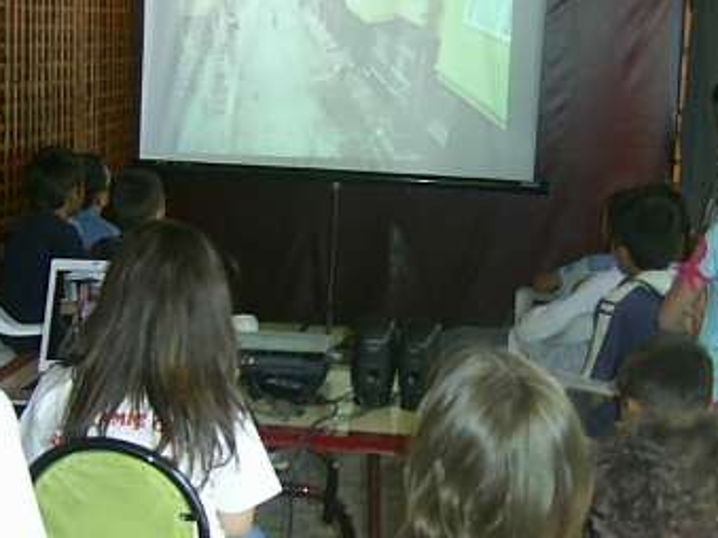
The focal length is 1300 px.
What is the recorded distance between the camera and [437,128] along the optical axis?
644 centimetres

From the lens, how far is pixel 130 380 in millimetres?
2055

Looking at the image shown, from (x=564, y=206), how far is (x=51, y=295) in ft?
14.5

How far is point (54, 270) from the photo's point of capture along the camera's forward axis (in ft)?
9.79

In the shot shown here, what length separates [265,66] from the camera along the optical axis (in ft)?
21.1

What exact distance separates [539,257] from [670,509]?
5.70 m

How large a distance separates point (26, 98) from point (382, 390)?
2.72 meters

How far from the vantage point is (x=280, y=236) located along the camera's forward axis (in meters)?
7.01

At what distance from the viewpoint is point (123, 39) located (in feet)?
21.6

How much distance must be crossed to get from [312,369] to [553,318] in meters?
0.77

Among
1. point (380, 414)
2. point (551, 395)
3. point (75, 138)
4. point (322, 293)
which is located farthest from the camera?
point (322, 293)

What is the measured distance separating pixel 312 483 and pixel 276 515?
0.34 metres

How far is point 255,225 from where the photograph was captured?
702 centimetres

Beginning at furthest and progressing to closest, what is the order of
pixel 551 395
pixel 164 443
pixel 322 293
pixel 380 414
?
1. pixel 322 293
2. pixel 380 414
3. pixel 164 443
4. pixel 551 395

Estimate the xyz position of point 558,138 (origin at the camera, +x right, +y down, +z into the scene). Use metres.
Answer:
(1.06, -0.69, 7.00)

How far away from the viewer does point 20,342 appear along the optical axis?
3914 mm

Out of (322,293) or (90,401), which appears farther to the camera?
(322,293)

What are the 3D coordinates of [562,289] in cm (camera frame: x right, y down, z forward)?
(71, 7, 458)

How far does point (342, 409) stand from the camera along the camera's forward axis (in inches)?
119

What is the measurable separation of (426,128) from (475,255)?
34.2 inches

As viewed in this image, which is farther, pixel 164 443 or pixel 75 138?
pixel 75 138

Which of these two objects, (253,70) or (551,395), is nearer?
(551,395)

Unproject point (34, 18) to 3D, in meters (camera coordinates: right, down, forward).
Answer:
(-1.31, -1.01, 5.26)
